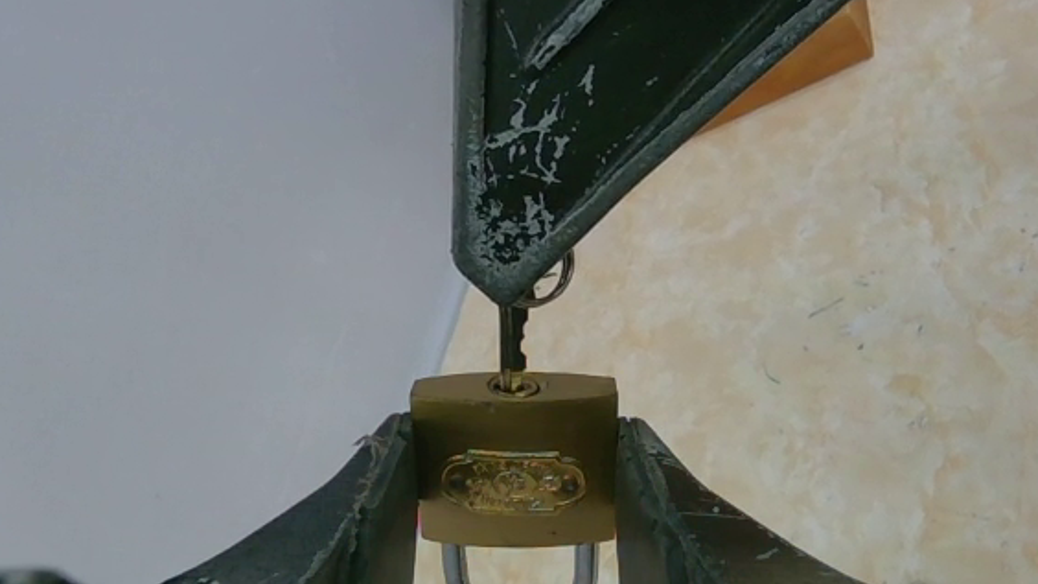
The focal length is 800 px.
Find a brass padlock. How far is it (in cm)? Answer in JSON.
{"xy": [514, 439], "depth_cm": 13.8}
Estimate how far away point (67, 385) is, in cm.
56.4
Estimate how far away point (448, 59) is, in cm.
83.3
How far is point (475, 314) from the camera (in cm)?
77.0
